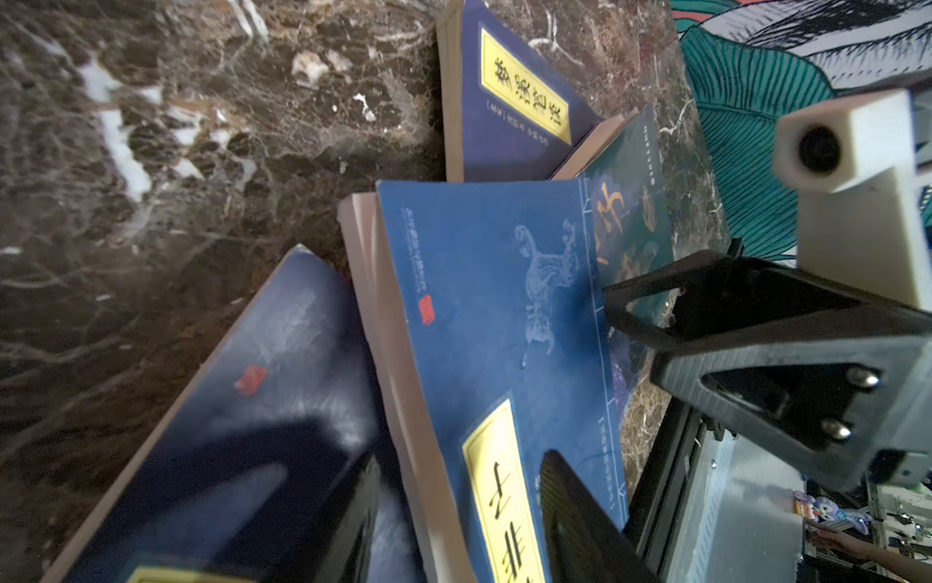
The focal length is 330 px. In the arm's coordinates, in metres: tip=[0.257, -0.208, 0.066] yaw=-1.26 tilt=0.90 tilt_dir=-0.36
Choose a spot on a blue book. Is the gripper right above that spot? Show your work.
Blue book: at (494, 312)
Going straight down, the gripper lands at: (451, 469)
Offset right in the image ≈ 0.020 m
Offset up in the image ≈ 0.044 m
Image right, in the arm's axes = (cos(yaw), sin(yaw)) = (cos(-1.26), sin(-1.26)) = (0.306, -0.952)
Image up, in the arm's axes = (-sin(yaw), cos(yaw)) = (0.952, 0.306)
Move = offset right * image right + offset up * image up = 0.020 * (0.306, -0.952) + 0.044 * (0.952, 0.306) = (0.048, -0.006) m
Goal = tip + move = (0.257, -0.208) + (0.048, -0.006) = (0.305, -0.214) m
Length of the move = sqrt(0.048^2 + (-0.006)^2) = 0.048 m
Lined up (within 0.02 m)? 0.048 >= 0.02, so no
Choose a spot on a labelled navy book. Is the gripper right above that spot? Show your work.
Labelled navy book: at (514, 100)
Going straight down, the gripper lands at: (451, 469)
Offset right in the image ≈ 0.069 m
Offset up in the image ≈ 0.165 m
Image right, in the arm's axes = (cos(yaw), sin(yaw)) = (cos(-1.26), sin(-1.26)) = (0.306, -0.952)
Image up, in the arm's axes = (-sin(yaw), cos(yaw)) = (0.952, 0.306)
Move = offset right * image right + offset up * image up = 0.069 * (0.306, -0.952) + 0.165 * (0.952, 0.306) = (0.178, -0.015) m
Goal = tip + move = (0.257, -0.208) + (0.178, -0.015) = (0.435, -0.223) m
Length of the move = sqrt(0.178^2 + (-0.015)^2) = 0.179 m
Lined up (within 0.02 m)? 0.179 >= 0.02, so no
